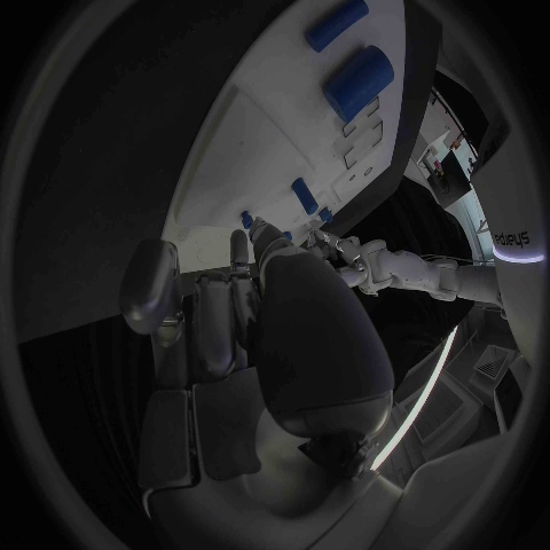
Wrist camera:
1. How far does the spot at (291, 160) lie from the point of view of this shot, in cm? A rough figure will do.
14 centimeters
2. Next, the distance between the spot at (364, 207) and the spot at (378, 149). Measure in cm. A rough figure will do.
37 centimeters
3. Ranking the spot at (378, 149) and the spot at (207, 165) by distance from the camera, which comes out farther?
the spot at (378, 149)
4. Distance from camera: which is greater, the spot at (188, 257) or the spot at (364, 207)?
the spot at (364, 207)
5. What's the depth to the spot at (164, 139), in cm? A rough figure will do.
8 centimeters
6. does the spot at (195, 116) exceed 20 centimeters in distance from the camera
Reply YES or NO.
NO
